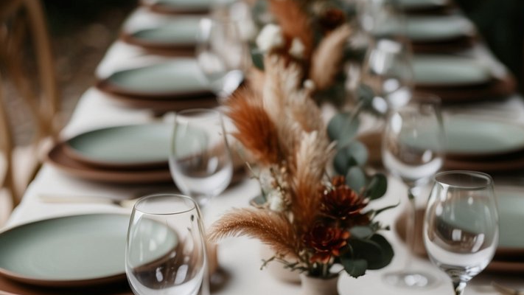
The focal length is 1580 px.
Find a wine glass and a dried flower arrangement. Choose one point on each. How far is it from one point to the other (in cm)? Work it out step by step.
Wine glass: at (166, 290), depth: about 146.2 cm
Dried flower arrangement: at (301, 183), depth: about 150.6 cm
Offset in the image plane: about 16.0 cm
Depth offset = 150.6 - 146.2 = 4.4 cm
Distance = sqrt(offset in the image plane^2 + depth offset^2) = sqrt(16.0^2 + 4.4^2) = 16.6 cm
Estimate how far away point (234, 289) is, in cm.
186.8
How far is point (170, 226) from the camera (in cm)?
140.3
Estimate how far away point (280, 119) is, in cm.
161.3
